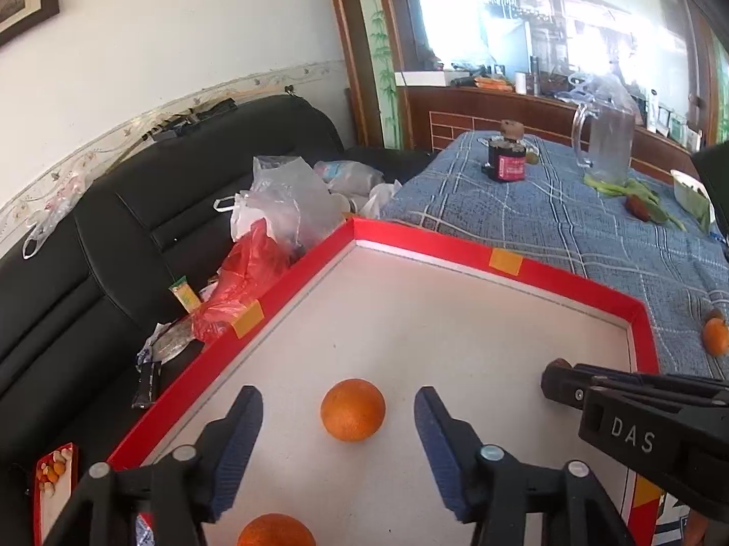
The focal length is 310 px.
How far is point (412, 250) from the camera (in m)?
0.244
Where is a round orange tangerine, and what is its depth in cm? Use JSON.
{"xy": [352, 410], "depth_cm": 13.2}
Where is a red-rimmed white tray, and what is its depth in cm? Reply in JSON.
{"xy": [443, 251], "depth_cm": 22.9}
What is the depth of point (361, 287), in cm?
22.7
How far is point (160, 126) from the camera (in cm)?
79.3
